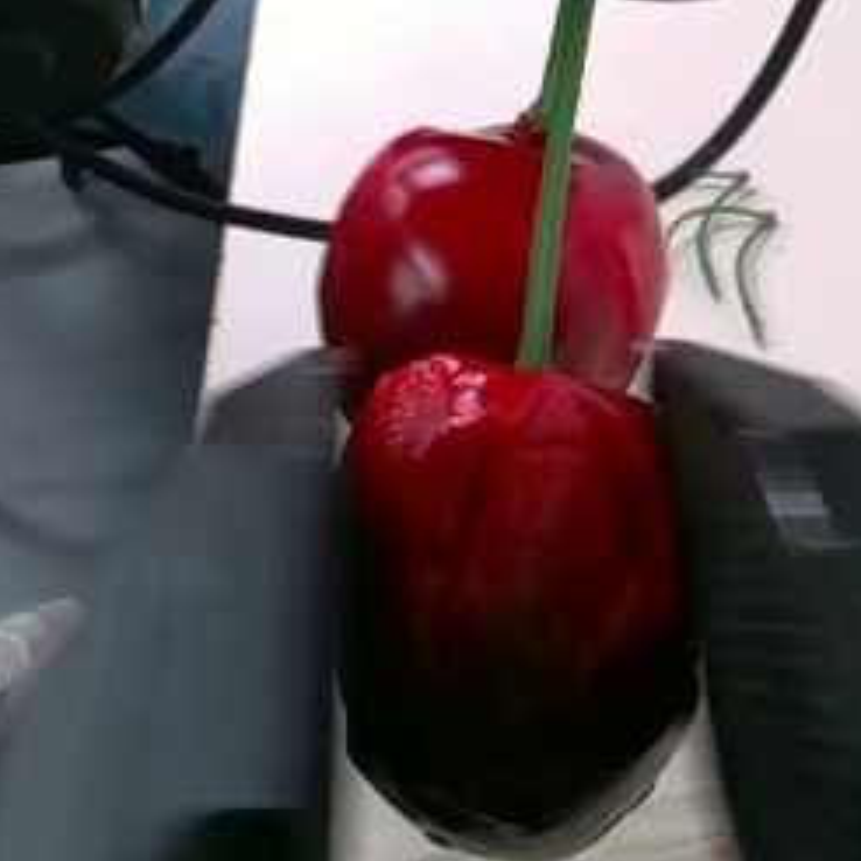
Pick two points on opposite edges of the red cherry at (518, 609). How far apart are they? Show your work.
Real size: about 3.1 cm
Endpoints: (518, 372), (518, 859)
Apparent size = 859 - 372 = 487 px
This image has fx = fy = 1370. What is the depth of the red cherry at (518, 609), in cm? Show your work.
Distance from the camera = focal length * real size / apparent size = 1370 * 3.1 / 487 = 8.7 cm
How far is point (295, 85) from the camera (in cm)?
52.0
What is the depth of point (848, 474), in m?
0.074
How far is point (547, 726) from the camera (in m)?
0.082
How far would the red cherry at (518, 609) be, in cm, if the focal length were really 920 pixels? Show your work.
Distance from the camera = focal length * real size / apparent size = 920 * 3.1 / 487 = 5.9 cm
